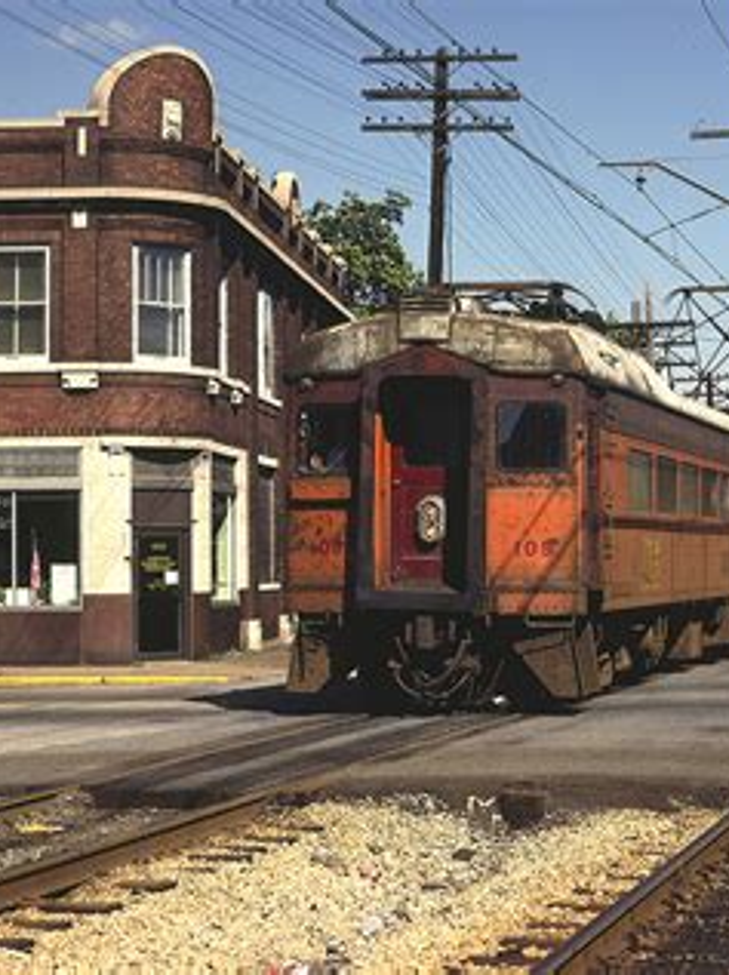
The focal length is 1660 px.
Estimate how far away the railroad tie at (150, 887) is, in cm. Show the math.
Opposite edges: (115, 886), (177, 880)
Real size ≈ 29.6 cm
Size in the image = sqrt((177 - 115)^2 + (886 - 880)^2) = 62 px
Distance = focal length * real size / size in the image = 1660 * 29.6 / 62 = 792.5 cm
